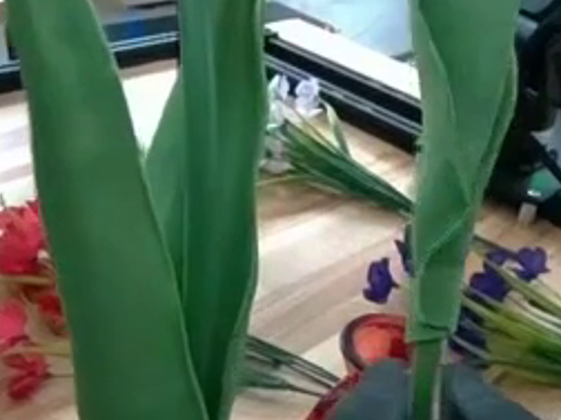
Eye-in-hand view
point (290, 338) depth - 42 centimeters
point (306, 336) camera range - 42 centimeters
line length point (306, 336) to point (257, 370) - 4 centimeters
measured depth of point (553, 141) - 62 centimeters
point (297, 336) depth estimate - 42 centimeters
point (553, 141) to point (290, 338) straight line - 34 centimeters
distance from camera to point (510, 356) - 41 centimeters
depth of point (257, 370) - 39 centimeters
